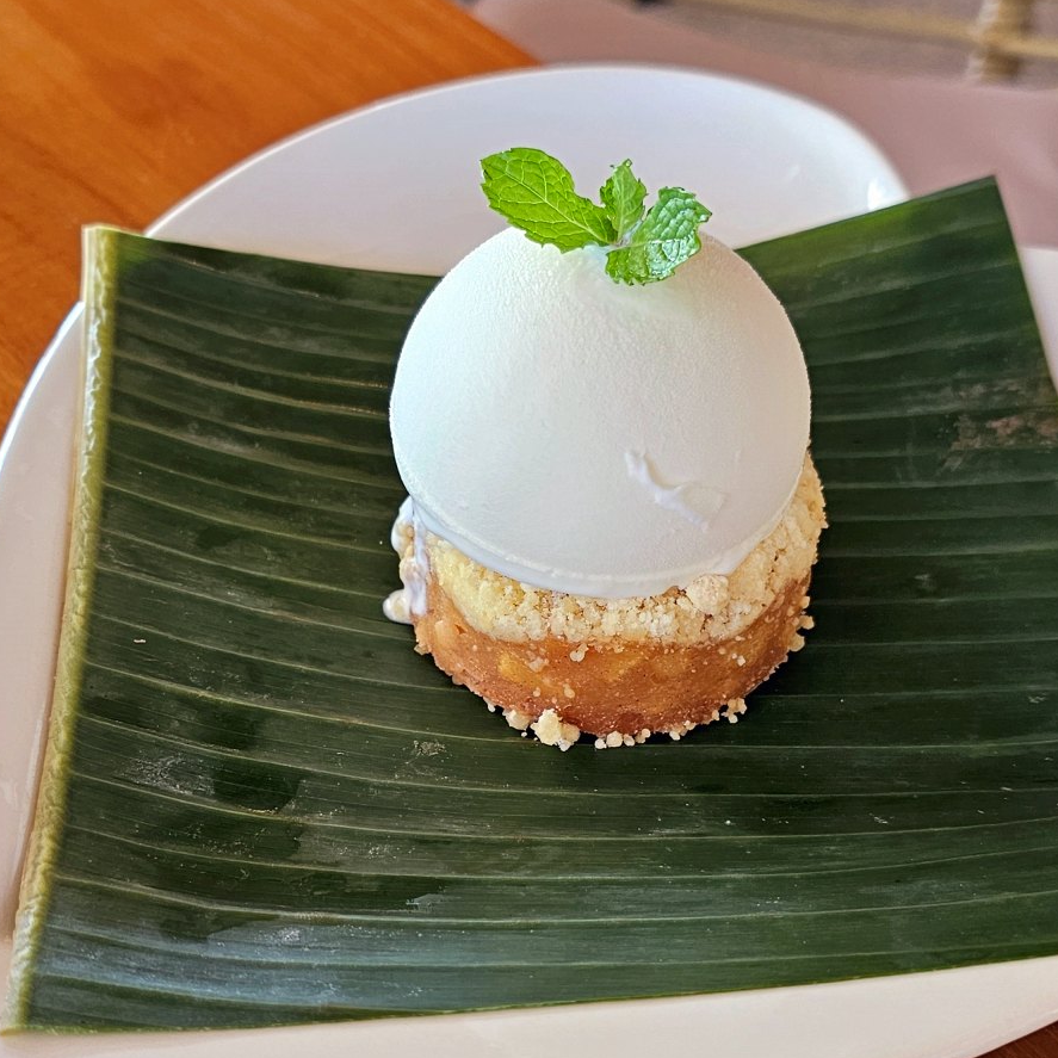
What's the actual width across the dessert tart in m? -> 0.057 m
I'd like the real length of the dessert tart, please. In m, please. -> 0.083 m
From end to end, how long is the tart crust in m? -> 0.059 m
